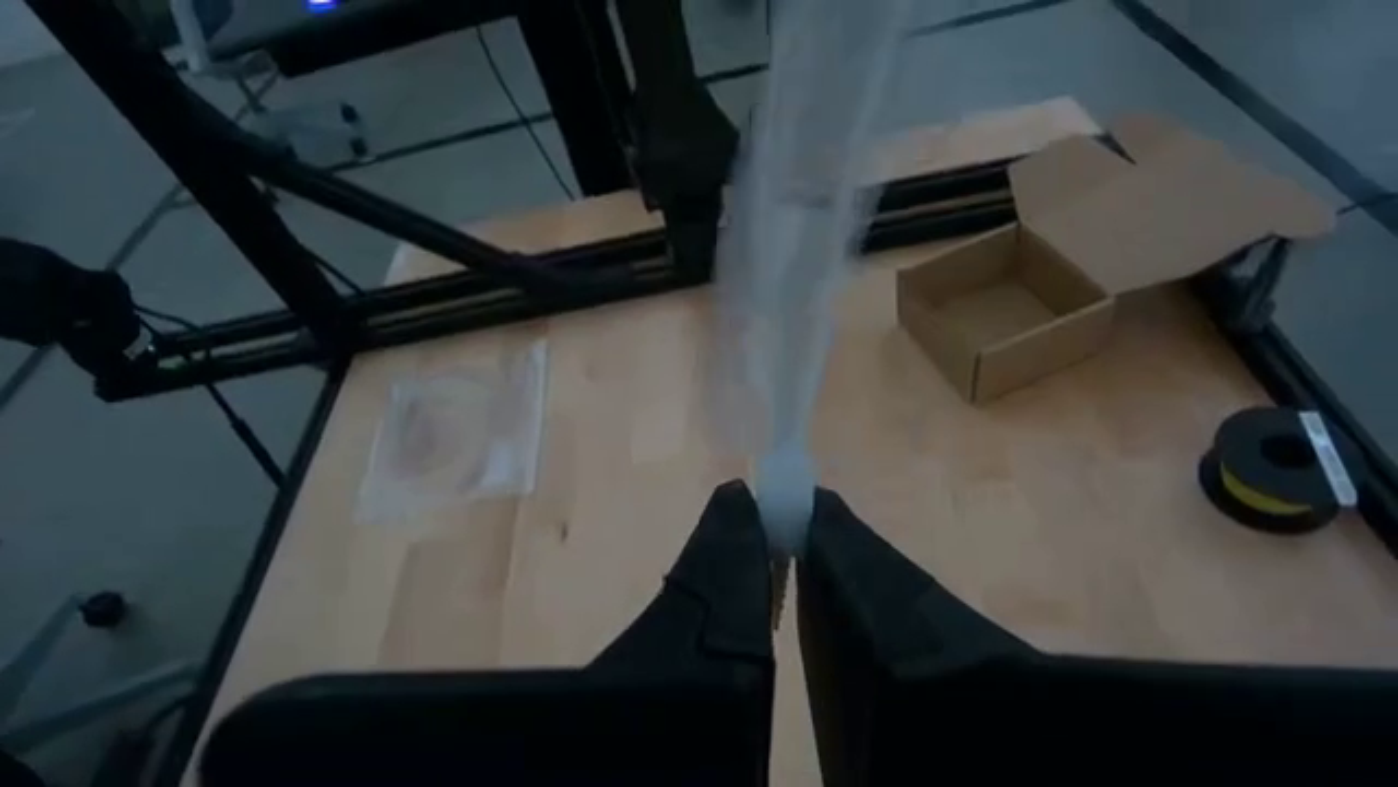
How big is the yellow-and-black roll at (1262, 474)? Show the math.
Physical span ≈ 7.1 cm
Edge pixels: (1233, 415), (1291, 532)
Span in the image = √((1291 − 1233)² + (532 − 415)²) = 131 px
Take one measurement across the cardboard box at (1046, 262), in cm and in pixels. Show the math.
Physical span ≈ 26.1 cm
Edge pixels: (909, 334), (1238, 162)
Span in the image = √((1238 − 909)² + (334 − 162)²) = 371 px
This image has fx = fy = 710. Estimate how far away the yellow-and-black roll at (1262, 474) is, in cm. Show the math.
Depth = focal length × physical span / span in the image = 710 × 7.1 / 131 = 38.5 cm
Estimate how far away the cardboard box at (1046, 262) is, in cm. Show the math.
Depth = focal length × physical span / span in the image = 710 × 26.1 / 371 = 49.9 cm
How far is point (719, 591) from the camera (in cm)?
6.9
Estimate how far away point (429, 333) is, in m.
0.678
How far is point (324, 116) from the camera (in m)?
2.739
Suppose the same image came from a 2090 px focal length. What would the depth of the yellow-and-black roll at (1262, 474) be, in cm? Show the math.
Depth = focal length × physical span / span in the image = 2090 × 7.1 / 131 = 113.3 cm
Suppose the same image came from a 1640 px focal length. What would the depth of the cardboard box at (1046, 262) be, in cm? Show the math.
Depth = focal length × physical span / span in the image = 1640 × 26.1 / 371 = 115.4 cm
